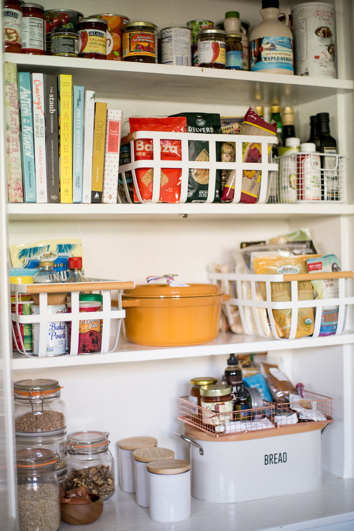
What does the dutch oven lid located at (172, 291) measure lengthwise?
It's about 0.7 ft long.

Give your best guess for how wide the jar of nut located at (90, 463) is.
Around 0.3 ft across.

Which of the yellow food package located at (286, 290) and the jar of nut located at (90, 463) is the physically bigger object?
The yellow food package wins.

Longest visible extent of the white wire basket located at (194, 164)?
Best guess, 1.1 ft.

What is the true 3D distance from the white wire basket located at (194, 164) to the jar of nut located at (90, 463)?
They're about 2.3 ft apart.

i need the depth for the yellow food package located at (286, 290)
The camera is 5.8 ft from the yellow food package located at (286, 290).

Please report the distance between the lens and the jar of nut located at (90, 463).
About 5.8 ft from the camera.

